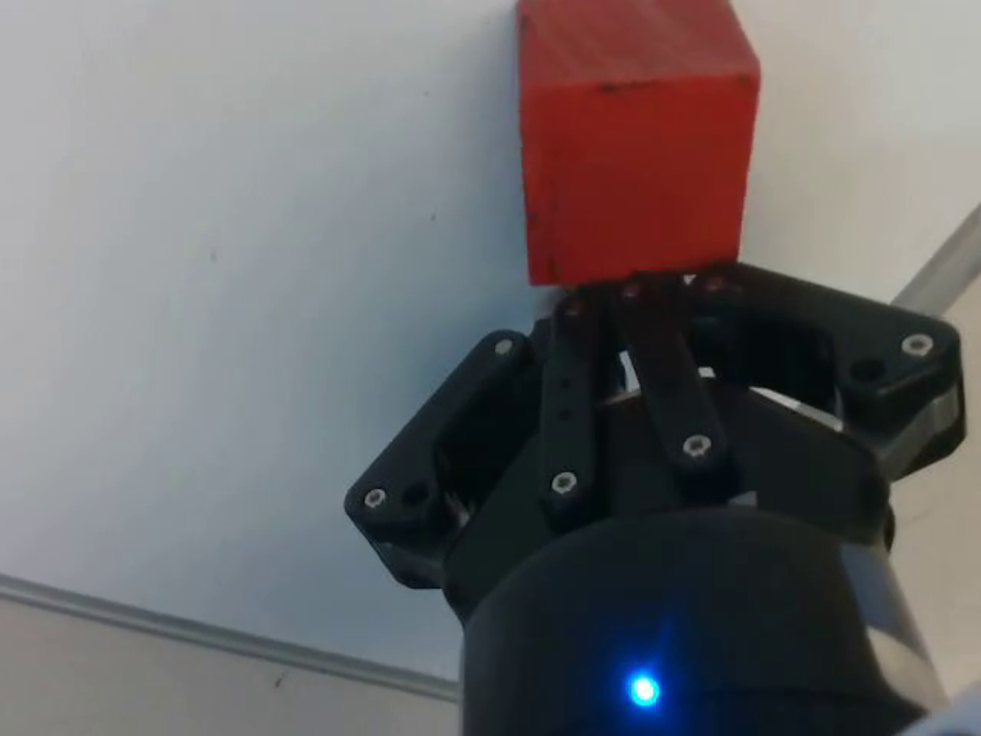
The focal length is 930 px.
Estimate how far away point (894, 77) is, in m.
0.25
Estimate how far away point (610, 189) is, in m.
0.18
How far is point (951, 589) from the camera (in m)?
0.41
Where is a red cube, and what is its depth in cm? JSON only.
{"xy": [633, 135], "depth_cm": 17.7}
